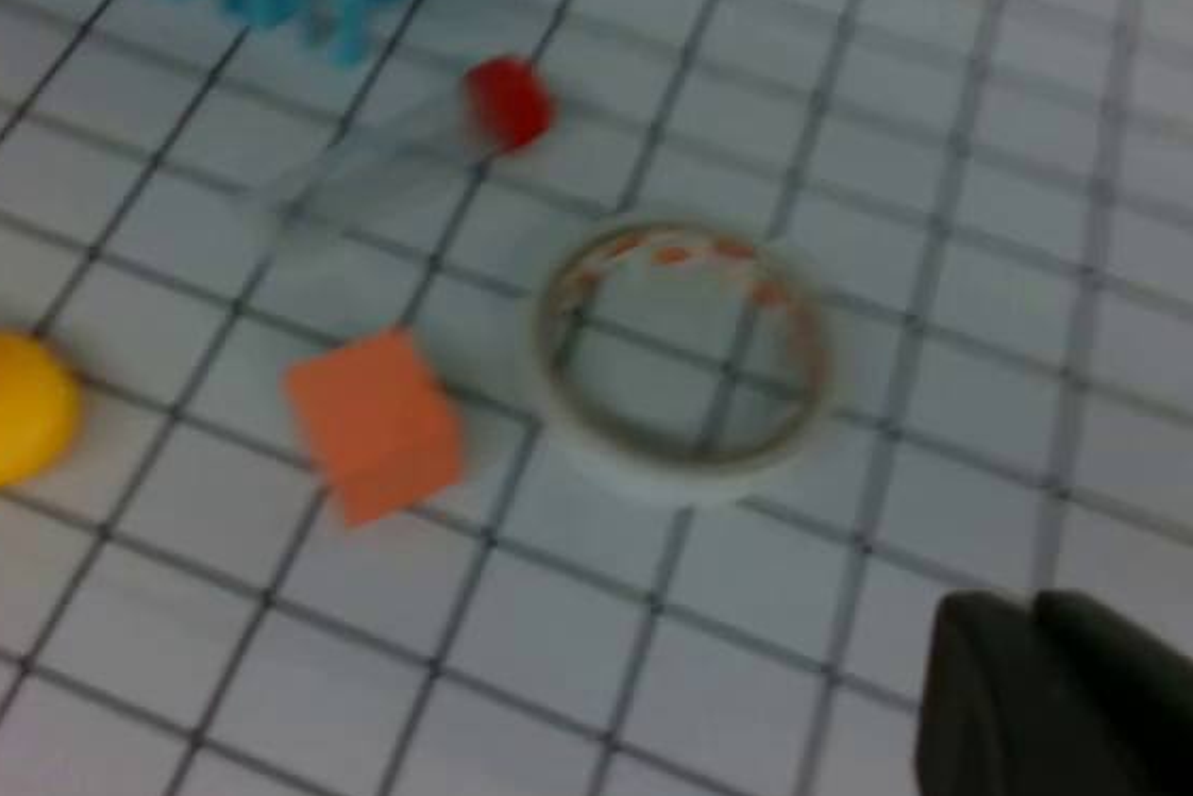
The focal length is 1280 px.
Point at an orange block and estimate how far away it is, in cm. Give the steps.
Pixel: (379, 426)
Edge pixels: (344, 348), (414, 501)
Size in the image = √((414 - 344)² + (501 - 348)²) = 168 px
Real size ≈ 4.8 cm
Depth = focal length · real size / size in the image = 1280 · 4.8 / 168 = 36.6 cm
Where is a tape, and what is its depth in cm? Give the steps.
Pixel: (649, 469)
Edge pixels: (526, 359), (834, 359)
Size in the image = 834 - 526 = 308 px
Real size ≈ 9.3 cm
Depth = focal length · real size / size in the image = 1280 · 9.3 / 308 = 38.6 cm
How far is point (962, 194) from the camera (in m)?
0.440
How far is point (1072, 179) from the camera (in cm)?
44.7
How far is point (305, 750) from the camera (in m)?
0.328
